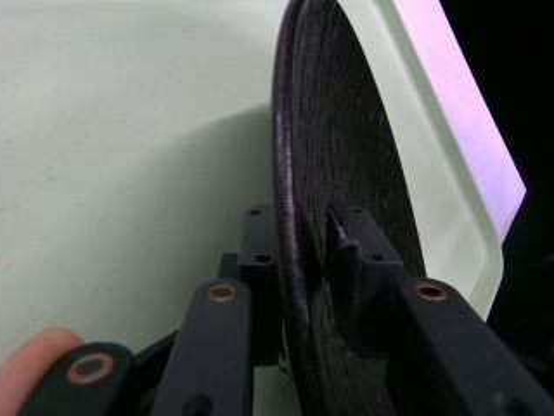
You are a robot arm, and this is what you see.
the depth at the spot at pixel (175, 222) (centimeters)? 14.3 centimeters
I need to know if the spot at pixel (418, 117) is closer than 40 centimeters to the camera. Yes
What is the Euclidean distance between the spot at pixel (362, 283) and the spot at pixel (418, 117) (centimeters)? 26.4 centimeters
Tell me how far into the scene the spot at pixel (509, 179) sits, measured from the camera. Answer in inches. 17.0 inches
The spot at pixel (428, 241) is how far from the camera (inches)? 10.8 inches
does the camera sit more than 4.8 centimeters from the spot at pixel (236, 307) Yes
